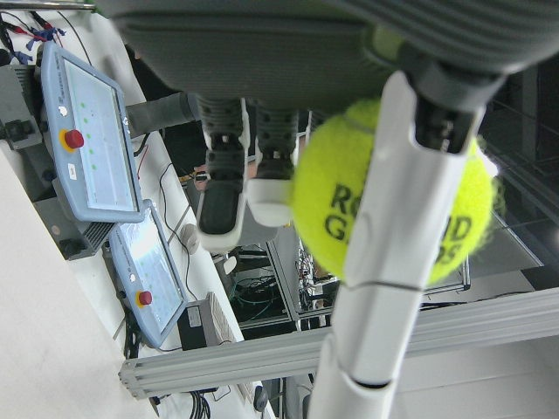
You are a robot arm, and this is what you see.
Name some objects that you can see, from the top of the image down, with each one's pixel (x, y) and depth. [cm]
1. black computer mouse: [5, 58], 63.9 cm
2. aluminum profile beam: [534, 314], 56.9 cm

